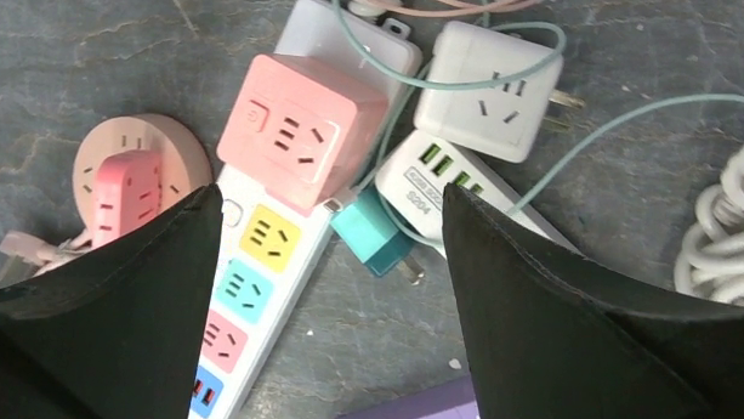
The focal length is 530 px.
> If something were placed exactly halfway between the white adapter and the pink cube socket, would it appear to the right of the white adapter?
No.
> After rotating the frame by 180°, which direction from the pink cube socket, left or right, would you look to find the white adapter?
Left.
